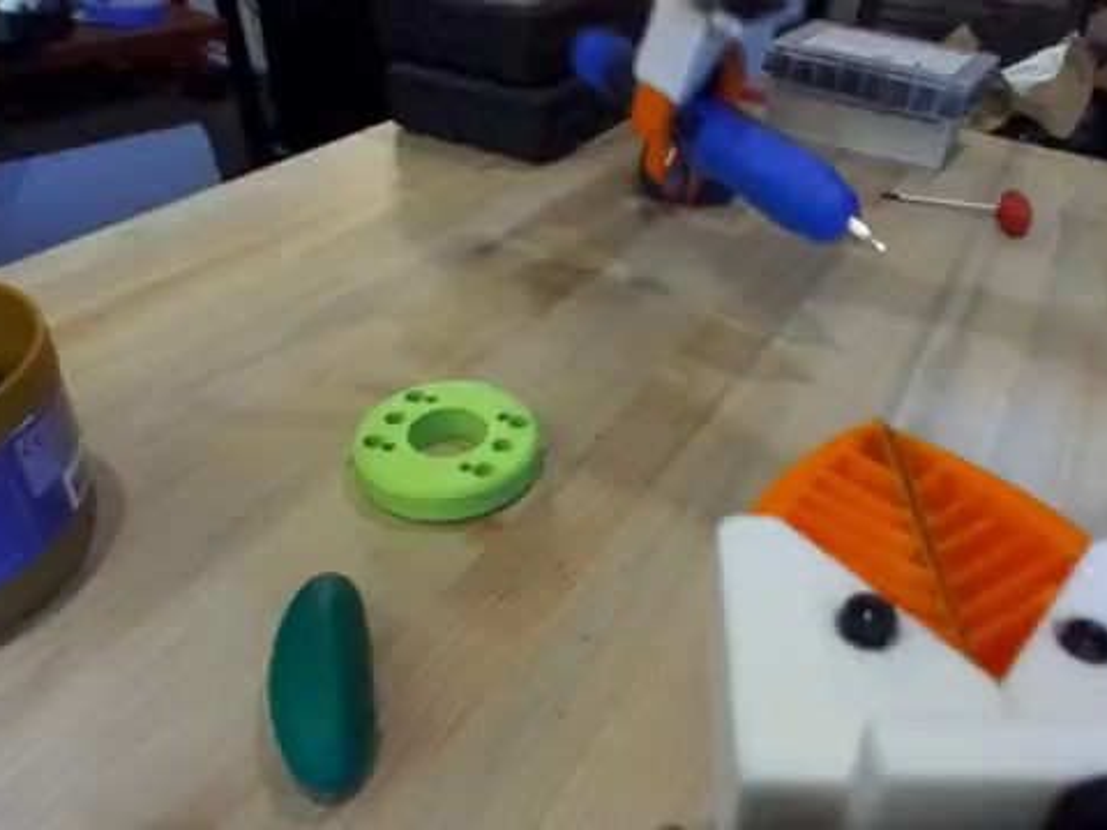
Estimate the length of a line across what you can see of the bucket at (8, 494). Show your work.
True span ~ 12.9 cm
Opposite edges: (23, 293), (23, 621)
Apparent span = 621 - 293 = 328 px
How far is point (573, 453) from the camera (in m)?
0.435
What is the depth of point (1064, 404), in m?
0.509
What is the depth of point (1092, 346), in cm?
56.4
